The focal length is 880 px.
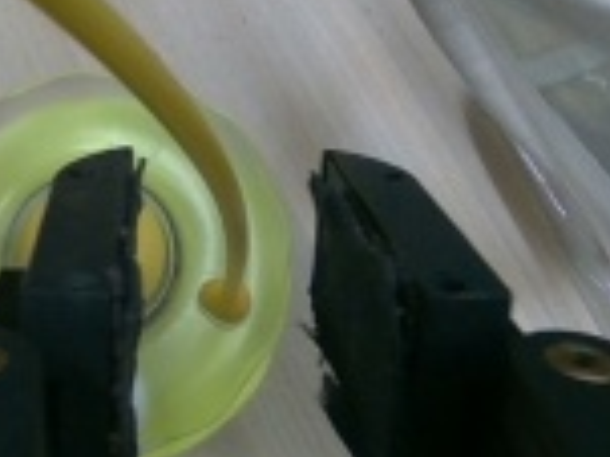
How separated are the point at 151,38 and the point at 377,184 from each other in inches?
6.67

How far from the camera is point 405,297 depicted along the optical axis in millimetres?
83

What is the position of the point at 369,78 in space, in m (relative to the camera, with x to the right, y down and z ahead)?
(0.018, -0.045, 0.268)

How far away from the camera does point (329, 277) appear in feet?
0.36

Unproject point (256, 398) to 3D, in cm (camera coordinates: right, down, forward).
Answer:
(-1.4, 4.4, 23.5)

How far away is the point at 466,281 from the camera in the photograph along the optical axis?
83 millimetres

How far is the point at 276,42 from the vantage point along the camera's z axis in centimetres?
26.6

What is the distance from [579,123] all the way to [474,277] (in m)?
0.21

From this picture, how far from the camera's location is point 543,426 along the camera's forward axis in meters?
0.07

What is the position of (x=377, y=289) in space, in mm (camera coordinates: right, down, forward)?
(7, 6, 87)

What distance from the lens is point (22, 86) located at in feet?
0.80

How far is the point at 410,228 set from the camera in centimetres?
9.2

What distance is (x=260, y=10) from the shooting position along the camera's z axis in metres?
0.27

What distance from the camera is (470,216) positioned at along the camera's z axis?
0.26 meters

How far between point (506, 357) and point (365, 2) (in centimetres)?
21.1

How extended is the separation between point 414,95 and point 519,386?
0.20 metres
